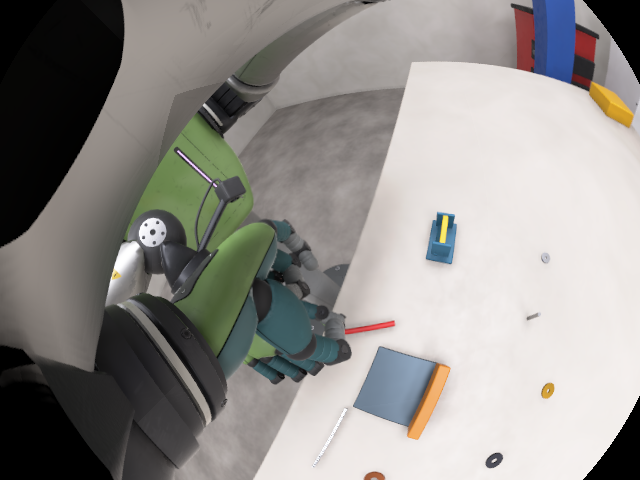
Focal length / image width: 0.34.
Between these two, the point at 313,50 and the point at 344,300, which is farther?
the point at 313,50

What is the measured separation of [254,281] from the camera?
0.10 metres

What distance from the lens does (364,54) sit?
201.6cm

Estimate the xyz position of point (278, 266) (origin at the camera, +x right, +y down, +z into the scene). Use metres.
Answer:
(-0.034, 0.022, 0.171)

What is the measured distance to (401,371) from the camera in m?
0.33

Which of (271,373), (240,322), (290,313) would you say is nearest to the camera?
(240,322)

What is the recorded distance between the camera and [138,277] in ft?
0.50

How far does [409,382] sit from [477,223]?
0.37 m

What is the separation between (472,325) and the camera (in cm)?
31.8

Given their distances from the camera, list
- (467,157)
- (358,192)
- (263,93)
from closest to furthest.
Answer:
(263,93) < (467,157) < (358,192)

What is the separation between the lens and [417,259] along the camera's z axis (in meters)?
0.43

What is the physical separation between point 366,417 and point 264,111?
413.6 cm

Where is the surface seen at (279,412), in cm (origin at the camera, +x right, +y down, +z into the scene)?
(-27.3, 116.5, 110.3)

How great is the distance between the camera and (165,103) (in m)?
0.01

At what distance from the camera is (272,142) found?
9.197 feet

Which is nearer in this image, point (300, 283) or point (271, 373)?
point (300, 283)

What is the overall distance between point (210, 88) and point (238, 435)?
1.97 metres

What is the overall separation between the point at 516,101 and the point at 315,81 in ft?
9.94

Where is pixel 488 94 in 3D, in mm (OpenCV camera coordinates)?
(716, -618, 558)

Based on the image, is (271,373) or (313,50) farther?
(313,50)

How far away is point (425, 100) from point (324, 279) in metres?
0.88

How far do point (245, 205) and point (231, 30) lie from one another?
434 mm

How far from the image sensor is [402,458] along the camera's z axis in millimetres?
237
